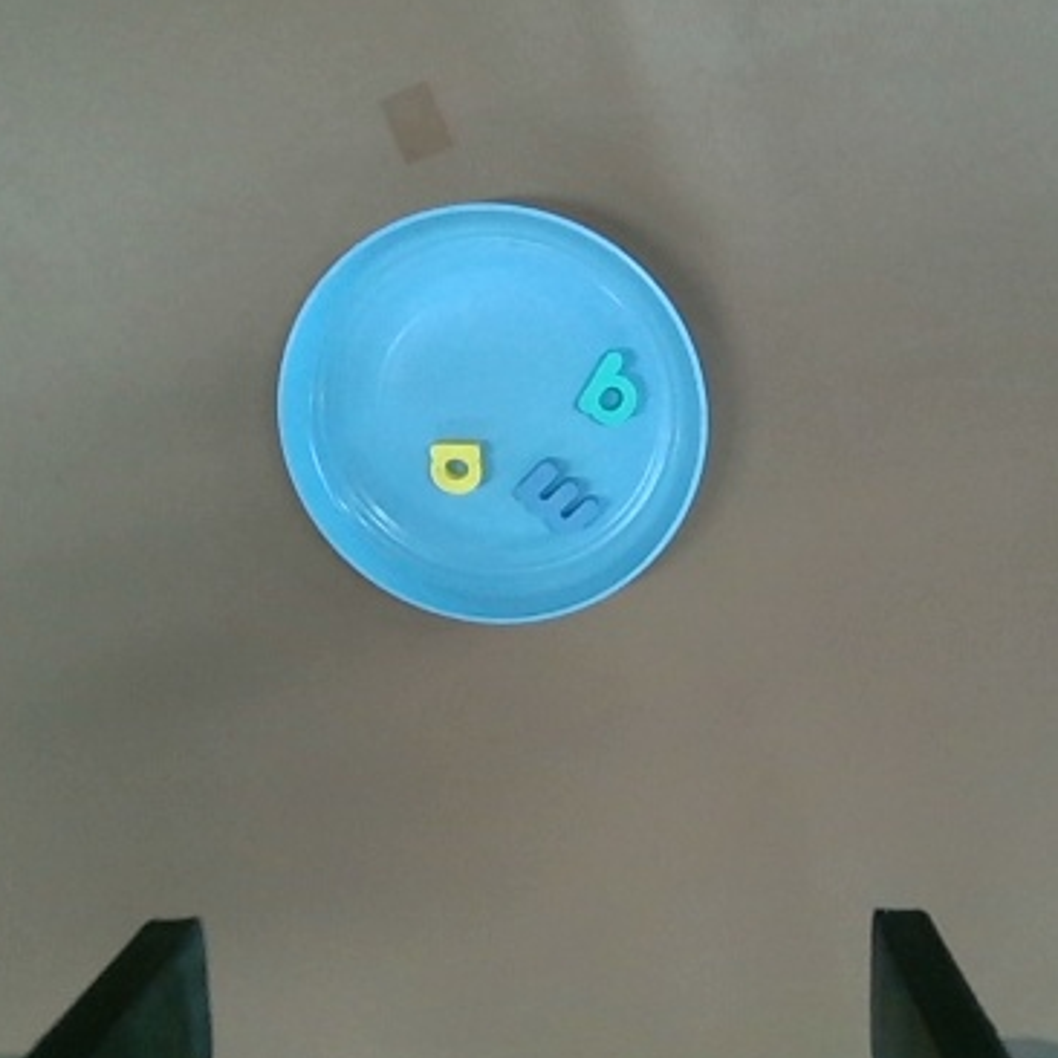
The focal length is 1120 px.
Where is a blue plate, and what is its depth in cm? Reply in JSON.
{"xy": [495, 409], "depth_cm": 53.2}
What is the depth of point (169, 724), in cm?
59.6
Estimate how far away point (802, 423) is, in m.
0.54
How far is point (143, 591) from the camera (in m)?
0.57
